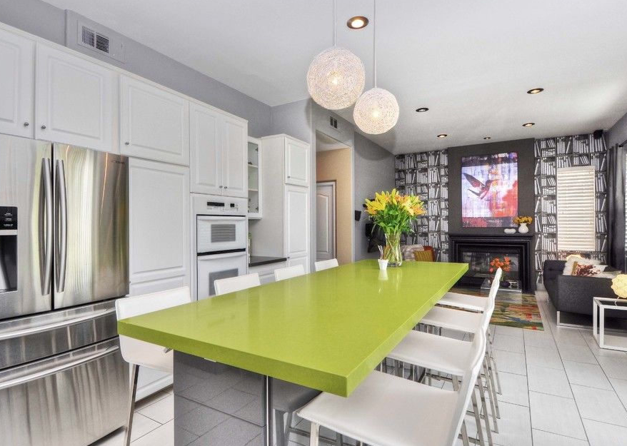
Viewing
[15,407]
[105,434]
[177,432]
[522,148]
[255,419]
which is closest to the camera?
[255,419]

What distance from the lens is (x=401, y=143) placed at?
6.64 metres

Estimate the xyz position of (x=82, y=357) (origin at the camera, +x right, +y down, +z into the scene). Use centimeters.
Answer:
(-131, 76, 199)

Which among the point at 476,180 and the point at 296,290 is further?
the point at 476,180

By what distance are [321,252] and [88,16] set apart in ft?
13.5

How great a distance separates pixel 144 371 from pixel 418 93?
12.8 ft

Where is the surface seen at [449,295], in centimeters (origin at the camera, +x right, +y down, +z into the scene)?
(102, 54, 261)

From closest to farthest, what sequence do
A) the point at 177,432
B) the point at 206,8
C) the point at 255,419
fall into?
the point at 255,419 < the point at 177,432 < the point at 206,8

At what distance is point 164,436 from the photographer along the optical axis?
2071 mm

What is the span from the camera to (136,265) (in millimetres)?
2347

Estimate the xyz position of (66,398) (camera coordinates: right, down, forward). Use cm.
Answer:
(-134, 95, 191)

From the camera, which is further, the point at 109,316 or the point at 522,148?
the point at 522,148

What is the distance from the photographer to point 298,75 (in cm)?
363

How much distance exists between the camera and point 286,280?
7.14 feet

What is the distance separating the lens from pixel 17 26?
2.25 meters

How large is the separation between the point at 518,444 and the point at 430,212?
5.76 m

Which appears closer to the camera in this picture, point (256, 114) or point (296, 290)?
point (296, 290)

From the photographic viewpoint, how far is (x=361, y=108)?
8.01ft

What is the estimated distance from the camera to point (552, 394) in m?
2.54

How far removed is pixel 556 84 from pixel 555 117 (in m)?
1.48

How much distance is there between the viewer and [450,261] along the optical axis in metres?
7.00

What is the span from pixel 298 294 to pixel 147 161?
1.55 m

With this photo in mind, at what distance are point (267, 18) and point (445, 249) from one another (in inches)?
235
